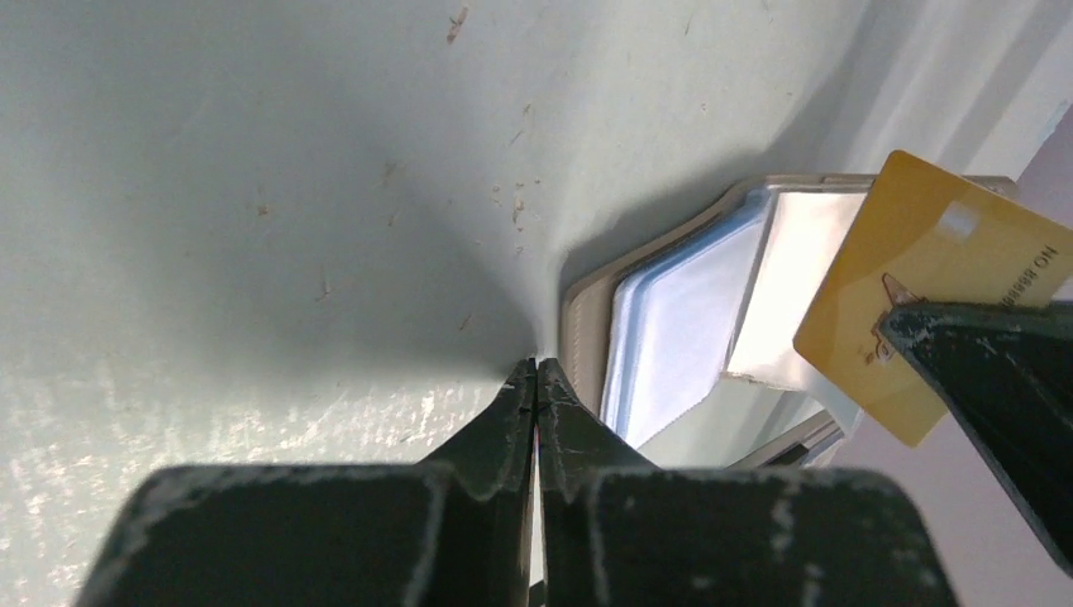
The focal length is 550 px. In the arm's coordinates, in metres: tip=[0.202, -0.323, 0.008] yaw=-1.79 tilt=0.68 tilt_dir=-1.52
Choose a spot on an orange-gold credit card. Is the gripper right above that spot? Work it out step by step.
Orange-gold credit card: pixel (944, 243)
Spot straight below the gripper: (528, 367)
Offset right in the picture: about 0.112 m
Offset up in the picture: about 0.022 m
Picture right, in the arm's axes = (cos(yaw), sin(yaw)) = (cos(-1.79), sin(-1.79)) = (-0.217, -0.976)
Picture up, in the arm's axes = (-sin(yaw), cos(yaw)) = (0.976, -0.217)
Move = offset right * picture right + offset up * picture up = 0.112 * (-0.217, -0.976) + 0.022 * (0.976, -0.217) = (-0.003, -0.114) m
Target = tip + move = (0.202, -0.323) + (-0.003, -0.114) = (0.199, -0.437) m
Length of the move = sqrt((-0.003)^2 + (-0.114)^2) = 0.114 m
Lined up (within 0.02 m)? 0.114 >= 0.02, so no
